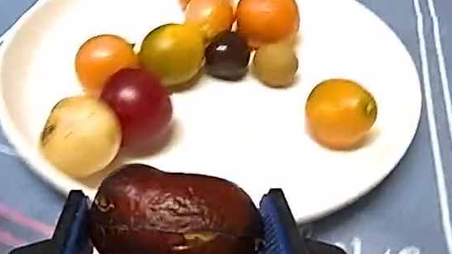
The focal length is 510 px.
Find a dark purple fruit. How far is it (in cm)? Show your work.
Position in the image: (156, 223)
Edge pixels: (89, 210), (259, 240)
Size in the image = sqrt((259 - 89)**2 + (240 - 210)**2) = 173 px
True size ~ 3.7 cm
Depth = focal length * true size / size in the image = 510 * 3.7 / 173 = 10.9 cm
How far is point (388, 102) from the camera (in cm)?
28.3
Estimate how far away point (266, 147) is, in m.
0.277
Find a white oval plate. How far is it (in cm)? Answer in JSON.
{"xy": [238, 130], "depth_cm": 28.9}
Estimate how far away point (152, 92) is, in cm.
25.5
